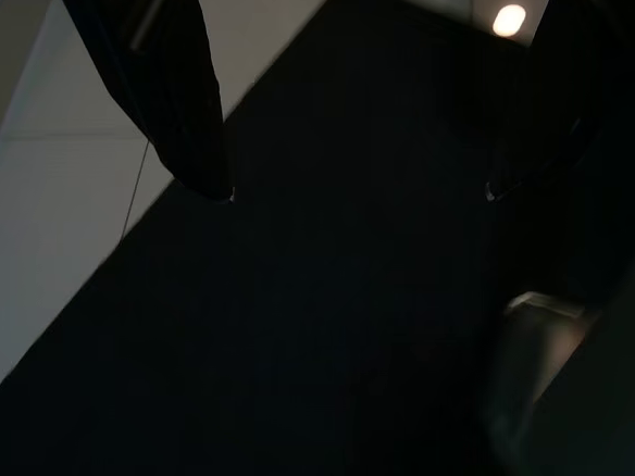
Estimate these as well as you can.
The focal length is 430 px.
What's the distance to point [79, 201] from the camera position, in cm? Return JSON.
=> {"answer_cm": 80.1}
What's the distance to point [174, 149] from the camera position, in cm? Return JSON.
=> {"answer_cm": 8.3}
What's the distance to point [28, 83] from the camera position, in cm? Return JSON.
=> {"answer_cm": 91.5}
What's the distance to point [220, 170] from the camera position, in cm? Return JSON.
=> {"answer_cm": 10.1}
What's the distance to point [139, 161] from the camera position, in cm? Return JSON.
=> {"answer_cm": 80.6}
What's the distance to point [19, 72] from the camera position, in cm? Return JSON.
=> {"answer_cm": 90.8}
